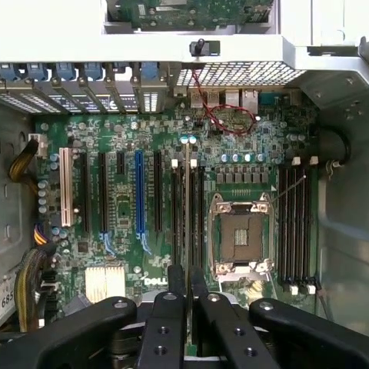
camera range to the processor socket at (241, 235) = 35.7 centimeters
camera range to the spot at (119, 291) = 34.3 centimeters
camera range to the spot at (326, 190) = 35.4 centimeters
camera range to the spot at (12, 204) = 28.6 centimeters
